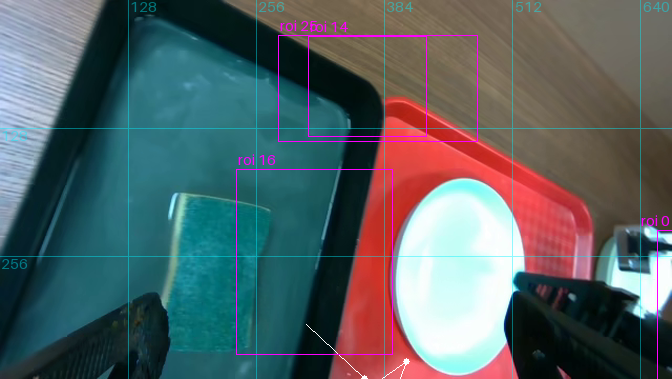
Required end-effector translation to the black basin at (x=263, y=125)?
Move 5.4 centimeters left, 0.3 centimeters up and 17.8 centimeters forward.

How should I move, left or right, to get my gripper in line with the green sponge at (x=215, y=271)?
Left for the green sponge at (x=215, y=271).

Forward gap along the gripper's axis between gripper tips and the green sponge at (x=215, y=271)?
About 9.1 centimeters, forward only.

